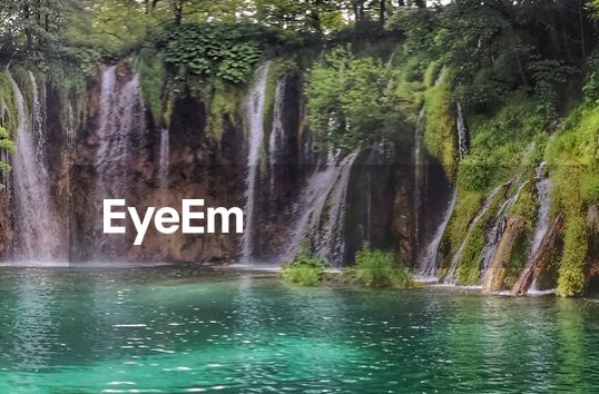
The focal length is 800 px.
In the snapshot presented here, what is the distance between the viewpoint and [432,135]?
19.1 meters

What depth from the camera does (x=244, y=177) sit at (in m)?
24.4

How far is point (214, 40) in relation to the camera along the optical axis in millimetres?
24871

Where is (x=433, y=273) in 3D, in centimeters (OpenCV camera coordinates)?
(297, 170, 1767)

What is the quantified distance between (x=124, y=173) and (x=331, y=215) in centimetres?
785

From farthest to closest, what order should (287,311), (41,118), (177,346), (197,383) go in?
1. (41,118)
2. (287,311)
3. (177,346)
4. (197,383)

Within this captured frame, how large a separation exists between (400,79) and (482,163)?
13.9ft

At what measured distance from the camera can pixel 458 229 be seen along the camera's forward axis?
17.3 metres

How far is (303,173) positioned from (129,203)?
19.7ft

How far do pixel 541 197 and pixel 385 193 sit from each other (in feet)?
16.0

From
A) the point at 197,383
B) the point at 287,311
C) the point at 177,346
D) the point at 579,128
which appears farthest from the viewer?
the point at 579,128

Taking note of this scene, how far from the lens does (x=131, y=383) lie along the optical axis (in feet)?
23.4

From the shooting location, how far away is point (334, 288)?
16.2m

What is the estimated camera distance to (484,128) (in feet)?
59.8

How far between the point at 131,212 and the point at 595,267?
15036 mm

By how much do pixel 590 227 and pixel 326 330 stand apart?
6646 mm

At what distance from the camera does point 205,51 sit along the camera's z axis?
2472 centimetres

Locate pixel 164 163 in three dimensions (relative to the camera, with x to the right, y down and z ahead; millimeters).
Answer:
(-4244, -1054, 24917)

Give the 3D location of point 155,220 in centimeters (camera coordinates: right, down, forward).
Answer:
(-461, 77, 2535)

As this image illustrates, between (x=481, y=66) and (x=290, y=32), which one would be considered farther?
(x=290, y=32)

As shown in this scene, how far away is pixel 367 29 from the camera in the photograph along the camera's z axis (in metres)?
24.9

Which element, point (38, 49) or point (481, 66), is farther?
point (38, 49)

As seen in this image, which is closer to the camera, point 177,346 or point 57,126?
point 177,346
